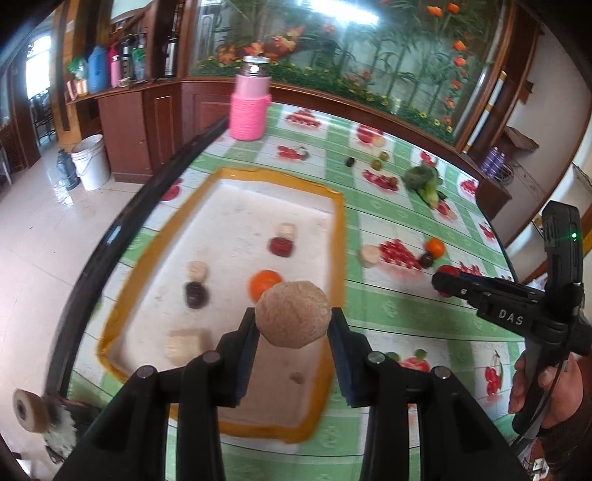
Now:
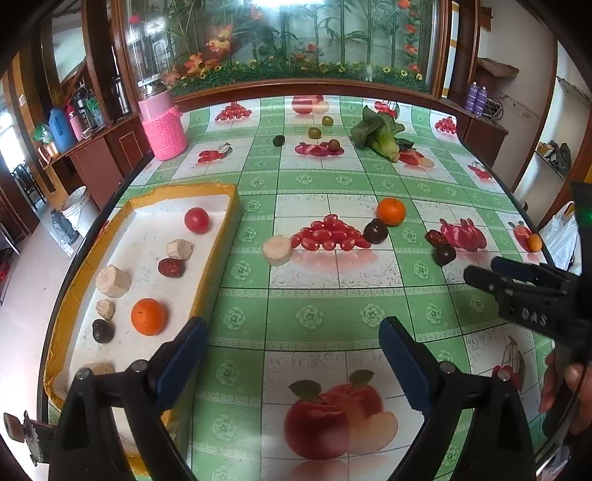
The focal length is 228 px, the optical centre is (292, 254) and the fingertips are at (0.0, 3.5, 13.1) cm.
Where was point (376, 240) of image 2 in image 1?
[425, 266]
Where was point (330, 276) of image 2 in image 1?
[400, 283]
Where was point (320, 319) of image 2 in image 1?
[396, 311]
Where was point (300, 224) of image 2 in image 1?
[378, 240]
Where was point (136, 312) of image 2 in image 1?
[262, 281]
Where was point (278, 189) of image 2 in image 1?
[358, 206]
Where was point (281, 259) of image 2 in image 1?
[374, 263]
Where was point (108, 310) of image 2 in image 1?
[203, 274]
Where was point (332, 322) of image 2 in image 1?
[403, 315]
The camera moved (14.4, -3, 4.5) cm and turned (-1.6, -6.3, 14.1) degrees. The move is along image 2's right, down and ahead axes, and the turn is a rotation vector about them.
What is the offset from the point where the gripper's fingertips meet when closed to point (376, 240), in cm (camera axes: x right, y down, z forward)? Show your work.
Match in image 1: (425, 266)
Lens distortion: too large to triangulate
Estimated depth ≈ 23.4 cm
Right of the camera ≈ 9.1 cm
Down from the camera ≈ -1.5 cm
Offset = (right, down, depth) − fingertips = (9.1, -1.5, 23.4) − (0.0, 3.5, 13.1) = (9.1, -5.0, 10.3) cm
Between the fingers? no
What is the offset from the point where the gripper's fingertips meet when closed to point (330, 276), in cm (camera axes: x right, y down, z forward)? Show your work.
Match in image 1: (400, 283)
Lens distortion: too large to triangulate
Estimated depth ≈ 22.0 cm
Right of the camera = (x − centre x) × depth ÷ focal length = (330 − 292) × 22.0 ÷ 228 = 3.7 cm
Down from the camera = (y − centre y) × depth ÷ focal length = (276 − 254) × 22.0 ÷ 228 = 2.1 cm
Offset = (right, down, depth) − fingertips = (3.7, 2.1, 22.0) − (0.0, 3.5, 13.1) = (3.7, -1.4, 8.9) cm
Between the fingers? no
